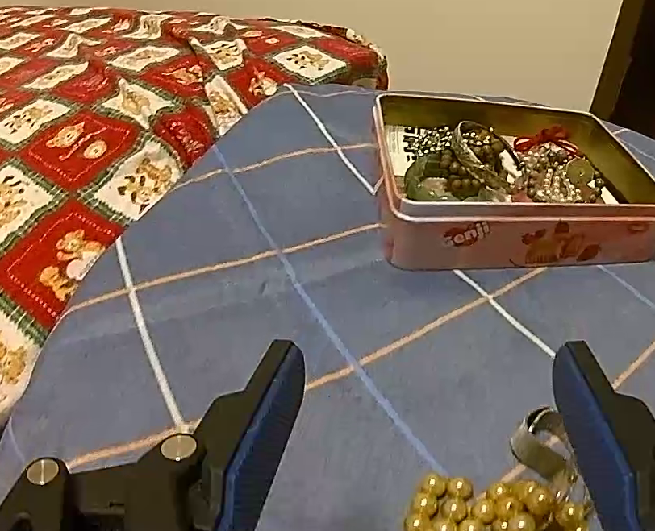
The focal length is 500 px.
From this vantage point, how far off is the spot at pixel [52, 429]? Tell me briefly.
Depth: 7.7 in.

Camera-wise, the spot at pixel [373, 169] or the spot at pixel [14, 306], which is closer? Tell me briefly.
the spot at pixel [14, 306]

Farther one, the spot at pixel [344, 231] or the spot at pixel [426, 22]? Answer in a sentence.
The spot at pixel [426, 22] is deeper.

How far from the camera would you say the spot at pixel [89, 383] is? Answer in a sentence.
That's 8.5 in.

